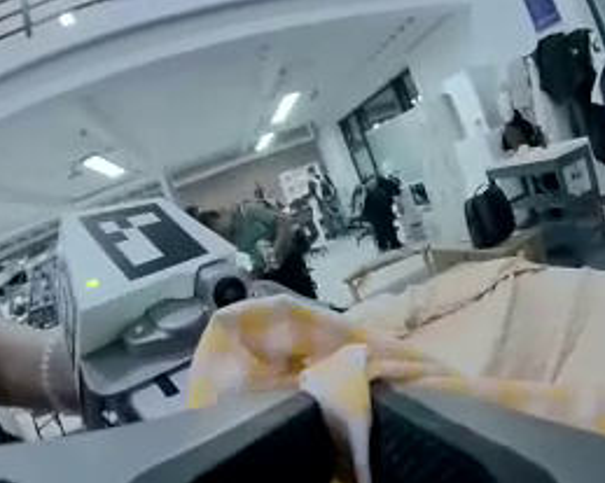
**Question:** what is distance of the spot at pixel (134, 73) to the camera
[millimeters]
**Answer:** About 2389 millimeters.

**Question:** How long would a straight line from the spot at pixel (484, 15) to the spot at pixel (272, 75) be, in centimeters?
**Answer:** About 239.7 centimeters.

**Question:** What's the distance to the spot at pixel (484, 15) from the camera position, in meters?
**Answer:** About 2.755 meters.

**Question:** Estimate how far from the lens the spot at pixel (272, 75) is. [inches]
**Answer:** About 150.1 inches.

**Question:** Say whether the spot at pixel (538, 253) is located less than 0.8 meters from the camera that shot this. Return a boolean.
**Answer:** False

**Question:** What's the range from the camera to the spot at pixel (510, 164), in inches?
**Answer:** About 83.8 inches.

